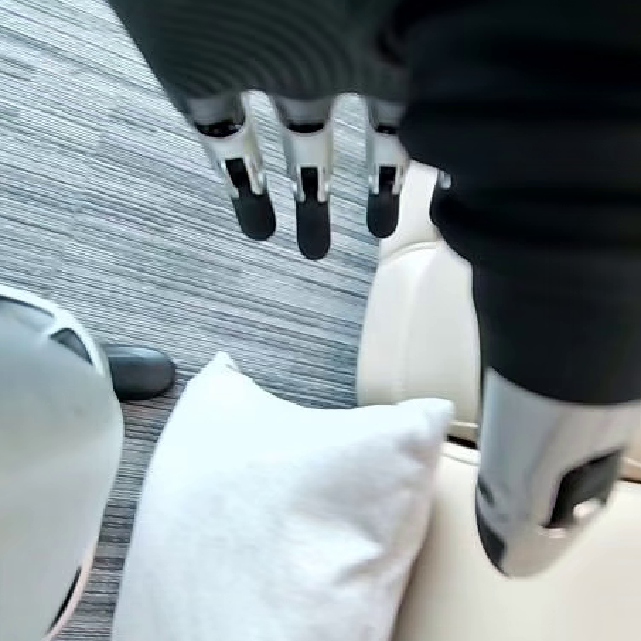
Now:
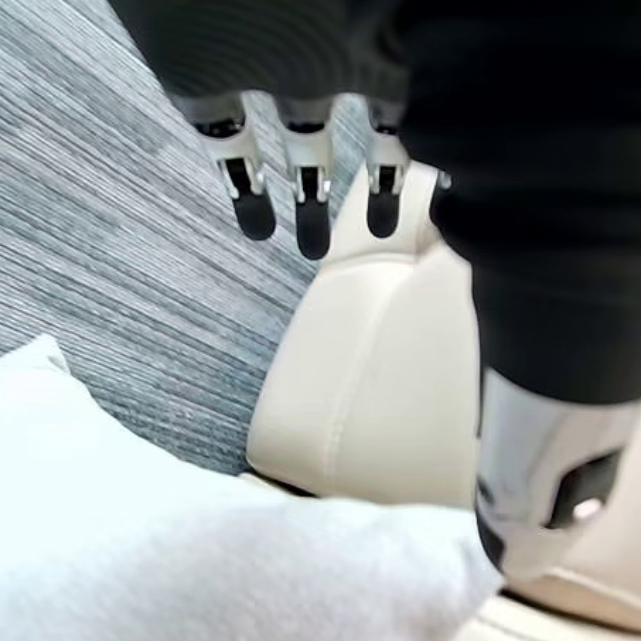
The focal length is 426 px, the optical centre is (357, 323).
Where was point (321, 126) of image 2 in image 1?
on the gripper
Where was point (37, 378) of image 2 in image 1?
[223, 378]
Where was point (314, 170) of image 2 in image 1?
on the gripper
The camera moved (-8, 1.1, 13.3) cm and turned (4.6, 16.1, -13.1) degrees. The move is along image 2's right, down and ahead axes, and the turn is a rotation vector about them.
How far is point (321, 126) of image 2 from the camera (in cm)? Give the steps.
Same point in image 1: it moves with the camera, so can't triangulate
Depth by eye ≈ 13.2 cm
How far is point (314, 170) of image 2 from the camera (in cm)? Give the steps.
Same point in image 1: it moves with the camera, so can't triangulate
Depth by eye ≈ 15.4 cm
